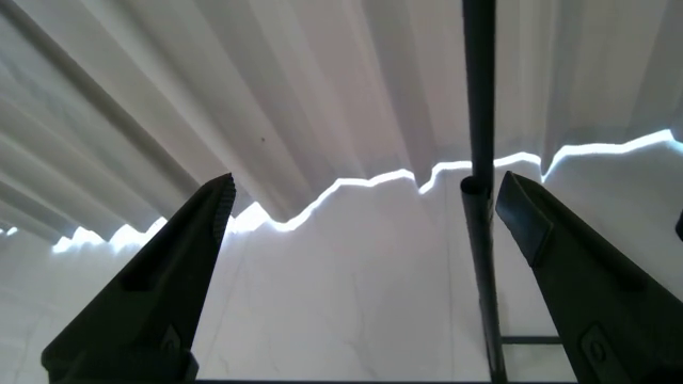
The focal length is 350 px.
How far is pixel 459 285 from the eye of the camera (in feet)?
3.365

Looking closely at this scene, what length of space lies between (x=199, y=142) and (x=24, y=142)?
1.868ft

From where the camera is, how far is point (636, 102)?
1000mm

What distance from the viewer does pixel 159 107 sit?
989mm

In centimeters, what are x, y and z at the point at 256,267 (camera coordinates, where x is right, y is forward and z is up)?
(-30.8, 129.8, -27.3)

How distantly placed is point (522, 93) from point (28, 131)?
153.0cm

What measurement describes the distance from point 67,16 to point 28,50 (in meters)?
0.166

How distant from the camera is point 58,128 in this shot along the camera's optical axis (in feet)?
3.311

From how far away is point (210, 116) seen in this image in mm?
1007

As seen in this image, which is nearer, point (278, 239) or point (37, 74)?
point (37, 74)

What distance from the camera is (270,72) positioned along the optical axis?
99.7 cm

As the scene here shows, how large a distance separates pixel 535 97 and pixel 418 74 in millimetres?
355

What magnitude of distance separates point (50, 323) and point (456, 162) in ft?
5.858

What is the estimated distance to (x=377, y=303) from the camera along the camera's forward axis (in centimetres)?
107.1

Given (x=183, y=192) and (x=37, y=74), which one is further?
(x=183, y=192)

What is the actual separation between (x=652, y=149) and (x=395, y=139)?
30.91 inches

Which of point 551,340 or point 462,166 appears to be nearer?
point 551,340

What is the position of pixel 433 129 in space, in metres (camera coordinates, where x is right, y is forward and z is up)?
(0.340, 1.247, 0.233)

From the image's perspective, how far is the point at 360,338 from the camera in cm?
102.0

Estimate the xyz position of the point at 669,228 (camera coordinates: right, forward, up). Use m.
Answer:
(0.880, 0.916, -0.091)

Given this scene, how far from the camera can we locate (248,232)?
1407mm
